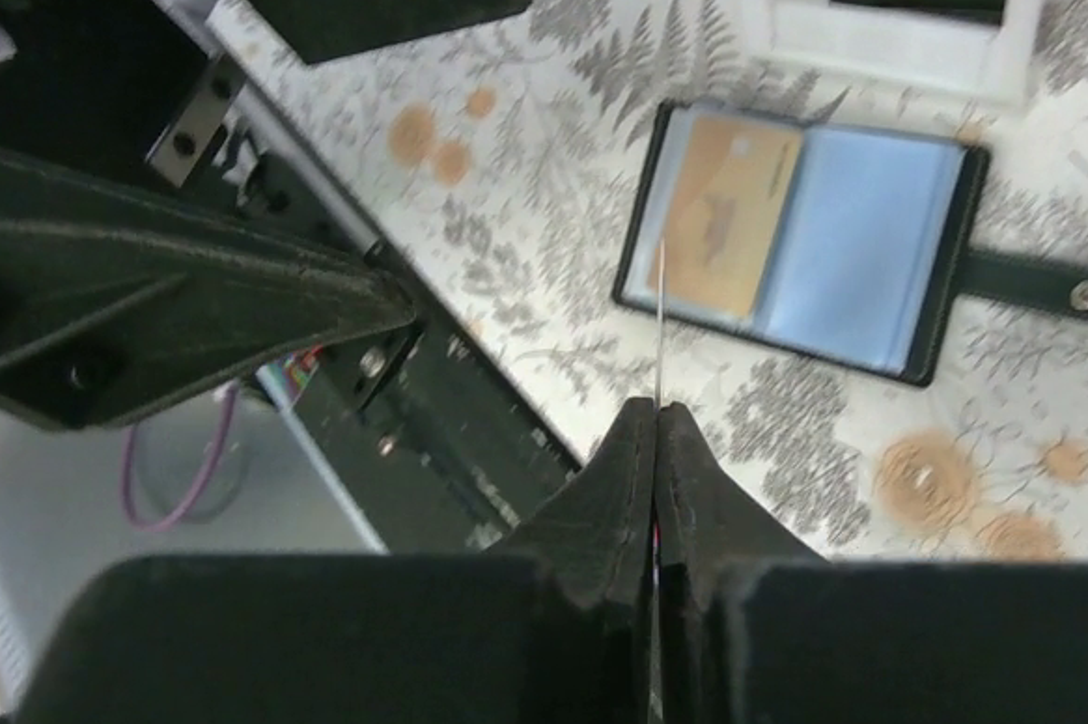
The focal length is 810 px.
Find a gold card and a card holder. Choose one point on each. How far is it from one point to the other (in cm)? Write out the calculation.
Gold card: at (739, 163), depth ≈ 36.9 cm
Card holder: at (810, 215), depth ≈ 35.2 cm
Gap in the image plane ≈ 3.9 cm
Depth gap = 36.9 − 35.2 = 1.7 cm
Straight-line distance = √(gap in the image plane² + depth gap²) = √(3.9² + 1.7²) = 4.3 cm
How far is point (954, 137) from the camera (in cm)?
33.9
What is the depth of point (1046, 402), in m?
0.310
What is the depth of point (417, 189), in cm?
48.6
